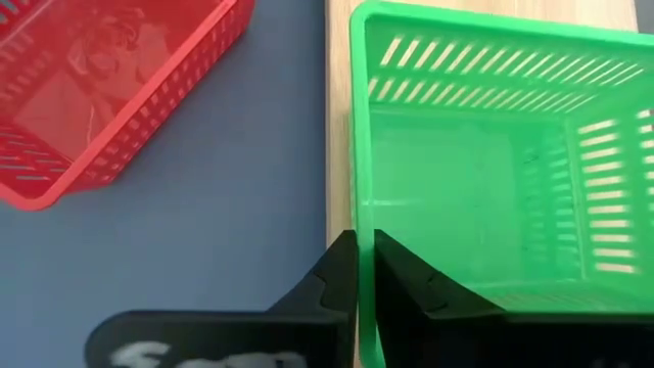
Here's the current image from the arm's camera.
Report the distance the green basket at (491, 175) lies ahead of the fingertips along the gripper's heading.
74 millimetres
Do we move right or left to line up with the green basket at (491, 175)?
right
